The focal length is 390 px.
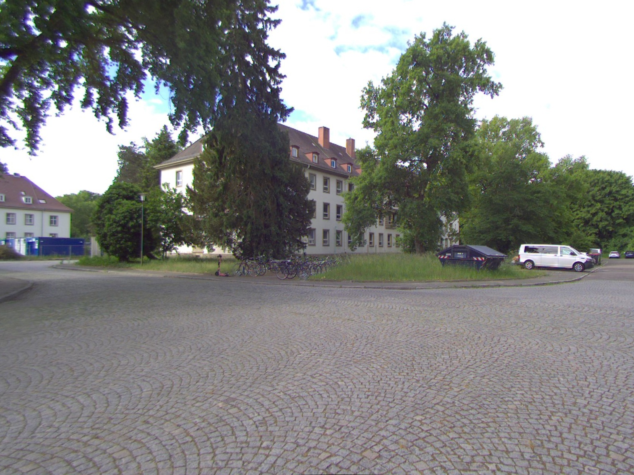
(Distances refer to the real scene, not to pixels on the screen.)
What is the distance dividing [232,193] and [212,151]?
6059 millimetres

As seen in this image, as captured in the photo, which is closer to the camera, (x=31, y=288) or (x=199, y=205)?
(x=31, y=288)

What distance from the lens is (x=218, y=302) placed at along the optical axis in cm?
1022

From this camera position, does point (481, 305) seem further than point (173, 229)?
No

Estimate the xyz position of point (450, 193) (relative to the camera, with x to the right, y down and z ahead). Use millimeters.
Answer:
(12408, -3911, 35433)

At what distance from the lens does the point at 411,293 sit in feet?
37.4

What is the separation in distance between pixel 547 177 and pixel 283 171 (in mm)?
45268

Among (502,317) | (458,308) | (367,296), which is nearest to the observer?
(502,317)

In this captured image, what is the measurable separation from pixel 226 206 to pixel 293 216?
568 cm

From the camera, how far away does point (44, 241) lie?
59.9m

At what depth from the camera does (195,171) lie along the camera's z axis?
32368 mm

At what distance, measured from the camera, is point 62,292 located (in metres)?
13.7

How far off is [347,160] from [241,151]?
33497mm

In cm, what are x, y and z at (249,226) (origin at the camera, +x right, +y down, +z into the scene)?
(-474, -73, 2804)

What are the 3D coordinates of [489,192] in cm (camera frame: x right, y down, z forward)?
(2064, -513, 4542)

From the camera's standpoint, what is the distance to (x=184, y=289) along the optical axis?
1342 centimetres

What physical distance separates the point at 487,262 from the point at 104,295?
17373 mm

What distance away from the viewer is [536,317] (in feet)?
25.3

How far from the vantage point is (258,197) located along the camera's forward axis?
2824 cm

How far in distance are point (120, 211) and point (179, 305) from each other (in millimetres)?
25310

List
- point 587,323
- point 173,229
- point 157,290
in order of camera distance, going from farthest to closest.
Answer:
1. point 173,229
2. point 157,290
3. point 587,323

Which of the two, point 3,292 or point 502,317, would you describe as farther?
point 3,292

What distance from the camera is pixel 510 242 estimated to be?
4774cm
